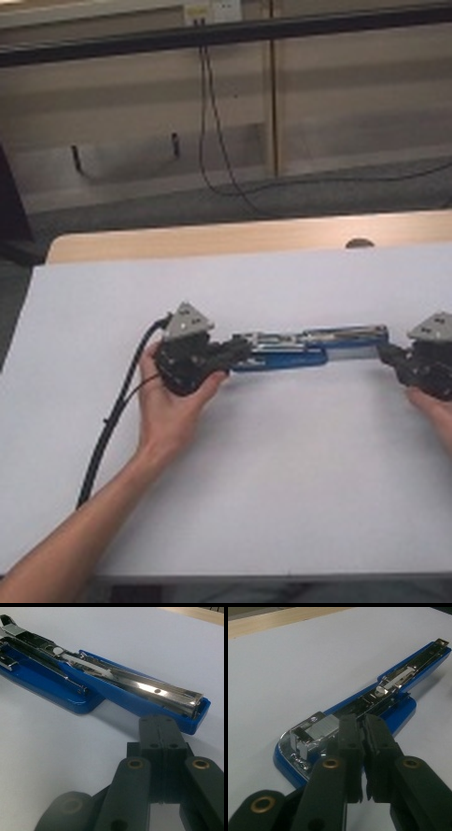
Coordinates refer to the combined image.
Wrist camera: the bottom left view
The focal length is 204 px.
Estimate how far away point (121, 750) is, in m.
0.142
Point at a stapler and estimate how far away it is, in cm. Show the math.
Pixel: (98, 685)
Edges: (78, 715), (102, 657)
Apparent size = sqrt((102 - 78)^2 + (715 - 657)^2) = 63 px
Actual size: about 4.8 cm
Distance = focal length * actual size / apparent size = 204 * 4.8 / 63 = 15.5 cm
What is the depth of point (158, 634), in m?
0.253
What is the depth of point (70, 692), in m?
0.164
